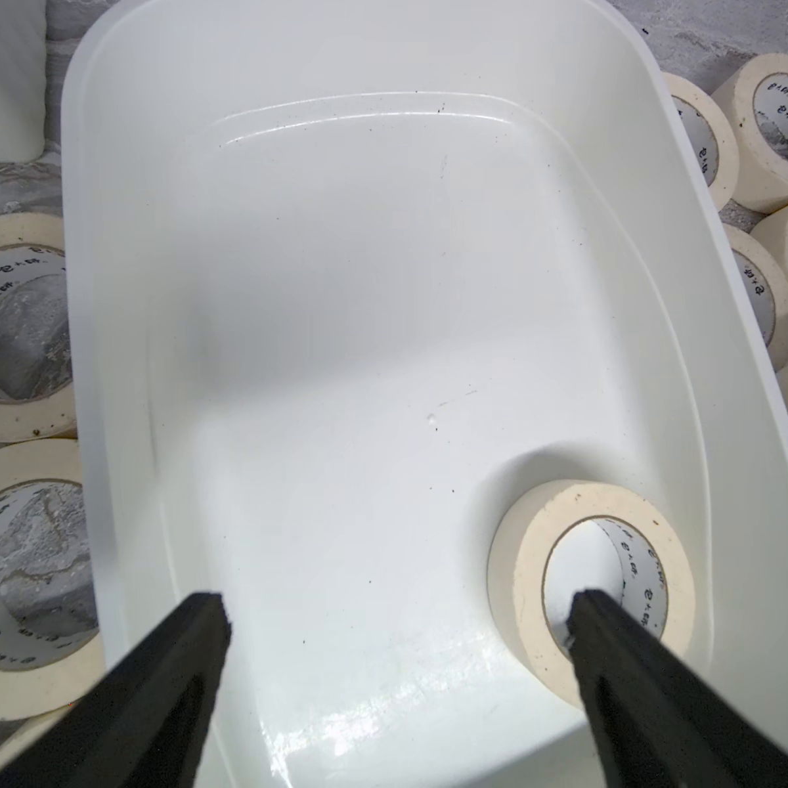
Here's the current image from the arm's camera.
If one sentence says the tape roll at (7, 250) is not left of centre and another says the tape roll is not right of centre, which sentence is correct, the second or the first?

The second

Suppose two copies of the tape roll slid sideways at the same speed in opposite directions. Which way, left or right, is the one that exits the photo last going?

Right

